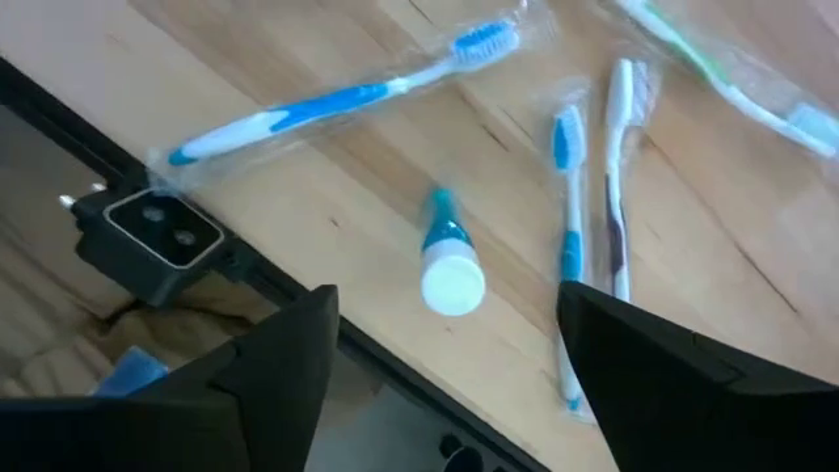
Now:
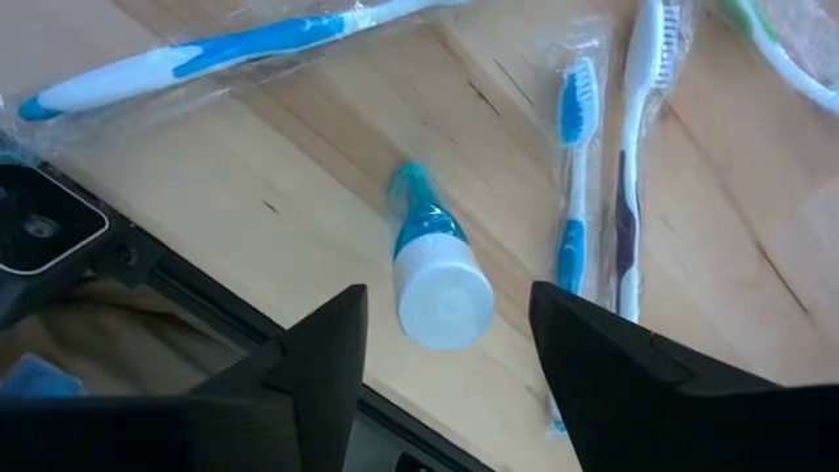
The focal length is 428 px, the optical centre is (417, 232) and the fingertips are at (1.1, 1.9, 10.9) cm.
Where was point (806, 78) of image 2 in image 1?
[762, 111]
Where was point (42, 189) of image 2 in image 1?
[183, 212]
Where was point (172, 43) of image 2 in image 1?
[269, 109]
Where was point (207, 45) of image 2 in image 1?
[292, 109]
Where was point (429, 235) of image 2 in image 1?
[445, 240]
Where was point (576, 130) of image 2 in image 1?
[566, 160]
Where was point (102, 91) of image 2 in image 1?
[223, 143]
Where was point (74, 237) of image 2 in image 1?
[203, 245]
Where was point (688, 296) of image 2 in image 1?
[678, 295]
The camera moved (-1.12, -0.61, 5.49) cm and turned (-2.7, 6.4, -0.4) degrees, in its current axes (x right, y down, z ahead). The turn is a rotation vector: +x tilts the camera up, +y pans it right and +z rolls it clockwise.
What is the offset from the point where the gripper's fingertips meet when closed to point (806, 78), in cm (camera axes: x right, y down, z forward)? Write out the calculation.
In image 1: (762, 111)
Lens distortion: small
Without the rotation = (762, 111) rotated by (2.7, -6.4, 0.4) degrees = (694, 101)
Disparity in x = 694 - 806 = -112 px
Pixels from centre = 694 - 417 = 277 px
Depth = (focal length · move right - pixels from centre · move ahead) / disparity = (428 · (-1.12) - 277 · 5.49) / (-112) = (-479.36 - 1520.73) / (-112) = -2000.09 / (-112) = 17.9 cm
Right of the camera ≈ 16.5 cm
Down from the camera ≈ -6.5 cm
From the fingertips = (right, down, depth) - fingertips = (16.5, -6.5, 17.9) - (1.1, 1.9, 10.9) = (15.4, -8.4, 7.0) cm
Between the fingers? no
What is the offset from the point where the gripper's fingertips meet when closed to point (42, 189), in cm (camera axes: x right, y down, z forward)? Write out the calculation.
In image 1: (183, 212)
Lens distortion: small
Without the rotation = (183, 212) rotated by (2.7, -6.4, 0.4) degrees = (116, 188)
Disparity in x = 116 - 42 = 74 px
Pixels from centre = 116 - 417 = -301 px
Depth = (focal length · move right - pixels from centre · move ahead) / disparity = (428 · (-1.12) - (-301) · 5.49) / 74 = (-479.36 - (-1652.49)) / 74 = 1173.13 / 74 = 15.9 cm
Right of the camera ≈ -14.2 cm
Down from the camera ≈ -1.6 cm
From the fingertips = (right, down, depth) - fingertips = (-14.2, -1.6, 15.9) - (1.1, 1.9, 10.9) = (-15.3, -3.5, 5.0) cm
Between the fingers? no
